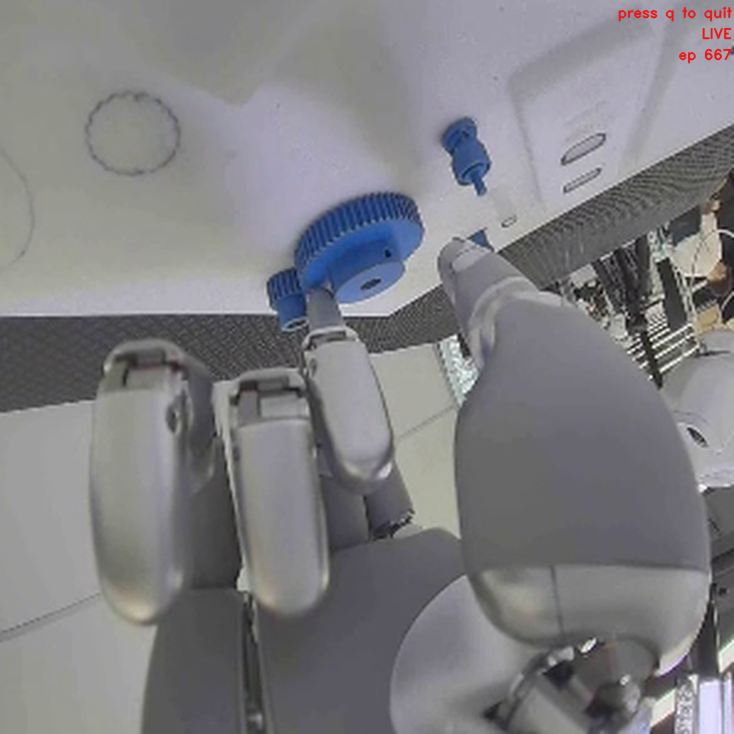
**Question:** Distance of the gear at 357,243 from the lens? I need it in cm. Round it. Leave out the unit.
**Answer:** 13

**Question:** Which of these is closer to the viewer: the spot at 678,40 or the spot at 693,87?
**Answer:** spot at 678,40

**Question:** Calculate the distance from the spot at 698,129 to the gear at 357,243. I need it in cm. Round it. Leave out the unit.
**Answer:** 23

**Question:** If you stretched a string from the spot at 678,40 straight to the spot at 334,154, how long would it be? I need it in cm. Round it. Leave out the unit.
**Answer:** 13

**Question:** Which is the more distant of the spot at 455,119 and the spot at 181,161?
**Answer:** spot at 455,119

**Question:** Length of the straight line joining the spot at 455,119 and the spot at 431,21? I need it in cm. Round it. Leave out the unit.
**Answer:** 4

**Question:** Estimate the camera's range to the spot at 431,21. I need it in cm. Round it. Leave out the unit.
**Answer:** 6

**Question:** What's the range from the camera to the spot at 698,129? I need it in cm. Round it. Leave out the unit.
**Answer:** 12

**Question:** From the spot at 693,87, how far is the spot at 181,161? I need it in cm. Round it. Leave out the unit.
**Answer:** 21

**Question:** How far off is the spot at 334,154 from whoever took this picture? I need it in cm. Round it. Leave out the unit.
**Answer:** 10

